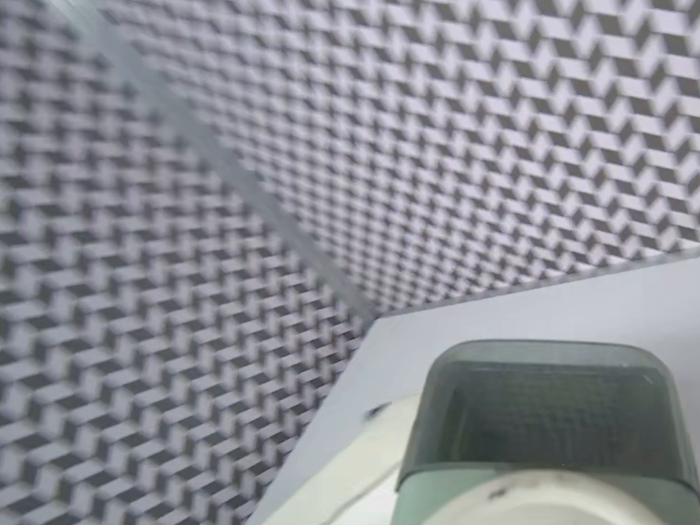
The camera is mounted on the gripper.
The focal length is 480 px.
[request] Estimate the camera's range to point (340,338). (Unit: inches)
[reply] 36.8 in
[request] Depth to point (557,516), please. (Unit: inches)
[reply] 2.3 in
[request] Report the depth value at point (699,227). (Unit: inches)
[reply] 17.4 in
[request] Judging from the image, how far is point (382,251) from point (340,338), in inches?
[reply] 8.3 in
[request] What distance separates point (674,173) from the camera, in inches?
[reply] 16.9 in
